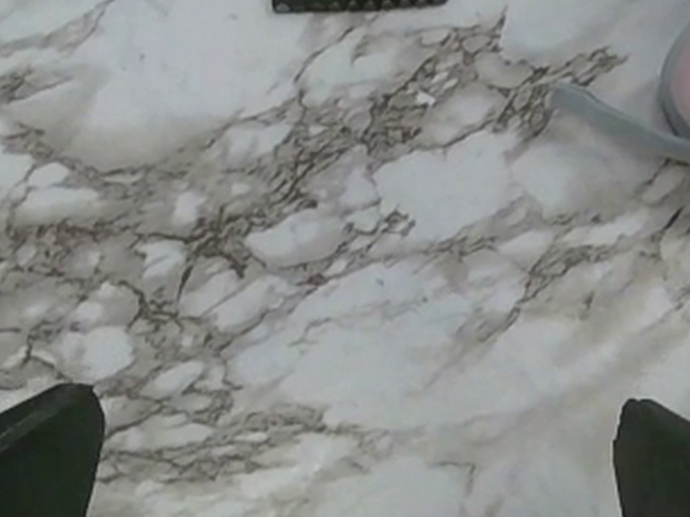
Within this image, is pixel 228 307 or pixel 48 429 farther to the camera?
pixel 228 307

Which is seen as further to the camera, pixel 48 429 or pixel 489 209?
pixel 489 209

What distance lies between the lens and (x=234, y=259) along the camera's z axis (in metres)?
0.374

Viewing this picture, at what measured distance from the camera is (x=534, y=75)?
1.292ft

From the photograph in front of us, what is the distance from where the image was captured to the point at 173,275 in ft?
1.222

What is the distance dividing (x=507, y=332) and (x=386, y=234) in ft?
0.212

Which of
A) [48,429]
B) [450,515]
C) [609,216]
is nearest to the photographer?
[48,429]

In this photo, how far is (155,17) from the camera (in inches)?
16.03

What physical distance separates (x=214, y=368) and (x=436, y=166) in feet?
0.415

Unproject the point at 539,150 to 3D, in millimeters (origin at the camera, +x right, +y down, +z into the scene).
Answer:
(84, -46, 384)

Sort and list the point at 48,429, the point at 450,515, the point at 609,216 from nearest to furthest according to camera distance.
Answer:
the point at 48,429
the point at 450,515
the point at 609,216

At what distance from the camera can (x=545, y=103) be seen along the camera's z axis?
39.0cm

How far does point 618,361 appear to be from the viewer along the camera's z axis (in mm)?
356

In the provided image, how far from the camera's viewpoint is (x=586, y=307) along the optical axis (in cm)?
36.3

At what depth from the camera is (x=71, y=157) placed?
38.9cm

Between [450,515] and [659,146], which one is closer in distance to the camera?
[450,515]

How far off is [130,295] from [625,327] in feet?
0.670

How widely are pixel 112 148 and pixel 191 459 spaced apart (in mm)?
138

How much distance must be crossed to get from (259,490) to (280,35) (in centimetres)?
19.9

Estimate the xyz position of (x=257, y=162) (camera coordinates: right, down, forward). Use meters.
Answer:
(-0.037, -0.041, 0.386)

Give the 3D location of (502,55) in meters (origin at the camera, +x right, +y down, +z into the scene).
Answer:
(0.070, -0.090, 0.397)

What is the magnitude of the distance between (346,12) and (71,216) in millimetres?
150

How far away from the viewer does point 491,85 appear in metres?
0.393
